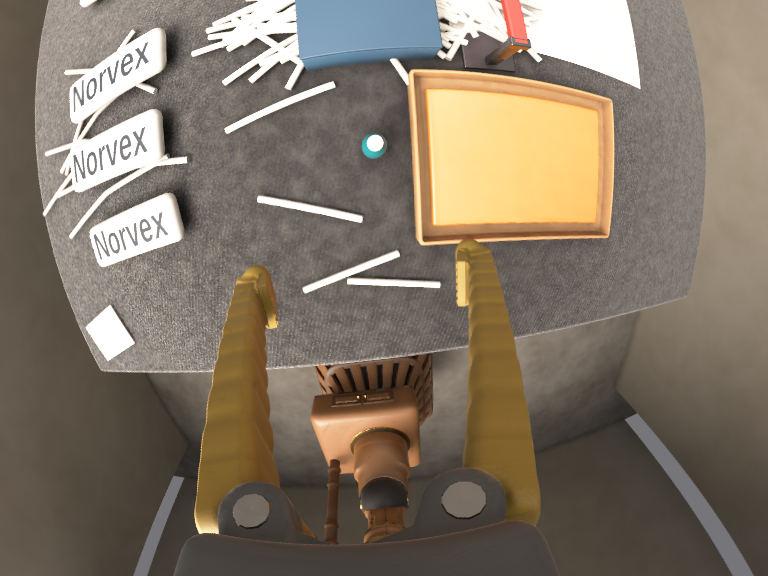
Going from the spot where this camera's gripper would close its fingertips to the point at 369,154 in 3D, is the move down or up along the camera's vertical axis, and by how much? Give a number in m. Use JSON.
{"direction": "up", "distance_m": 0.241}

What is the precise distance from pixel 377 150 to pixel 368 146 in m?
0.02

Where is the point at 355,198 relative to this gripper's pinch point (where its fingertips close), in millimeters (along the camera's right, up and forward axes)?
(-47, 187, 416)

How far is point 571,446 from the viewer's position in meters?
2.13

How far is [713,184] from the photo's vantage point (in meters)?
0.89

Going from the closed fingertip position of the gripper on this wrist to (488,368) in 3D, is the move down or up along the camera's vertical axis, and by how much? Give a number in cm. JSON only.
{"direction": "down", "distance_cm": 3.6}

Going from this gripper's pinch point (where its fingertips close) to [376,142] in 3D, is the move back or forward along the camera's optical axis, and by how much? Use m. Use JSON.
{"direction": "forward", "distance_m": 0.254}

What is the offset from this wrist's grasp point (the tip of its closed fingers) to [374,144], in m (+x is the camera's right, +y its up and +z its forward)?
(-0.001, 0.239, 0.255)

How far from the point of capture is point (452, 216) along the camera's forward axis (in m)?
0.65

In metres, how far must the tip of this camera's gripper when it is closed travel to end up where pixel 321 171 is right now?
0.47

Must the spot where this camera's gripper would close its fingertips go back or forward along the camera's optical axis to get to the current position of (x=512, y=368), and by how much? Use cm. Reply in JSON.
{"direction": "back", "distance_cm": 14.1}

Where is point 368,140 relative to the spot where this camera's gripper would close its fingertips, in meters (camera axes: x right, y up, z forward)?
(-0.011, 0.245, 0.252)

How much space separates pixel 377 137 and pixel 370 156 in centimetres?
6.3

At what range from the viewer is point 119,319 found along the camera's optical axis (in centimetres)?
70.8

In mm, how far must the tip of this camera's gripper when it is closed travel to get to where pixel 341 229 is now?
464

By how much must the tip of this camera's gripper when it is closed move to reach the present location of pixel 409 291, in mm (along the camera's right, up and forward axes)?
(78, -18, 508)

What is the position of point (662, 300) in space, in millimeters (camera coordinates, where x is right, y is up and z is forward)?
(1071, -48, 826)

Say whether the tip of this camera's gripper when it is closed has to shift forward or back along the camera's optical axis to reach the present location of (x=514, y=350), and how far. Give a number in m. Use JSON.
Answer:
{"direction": "back", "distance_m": 0.131}

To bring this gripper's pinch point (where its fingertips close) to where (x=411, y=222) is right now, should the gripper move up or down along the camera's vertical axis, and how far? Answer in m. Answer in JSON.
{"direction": "up", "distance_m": 0.138}
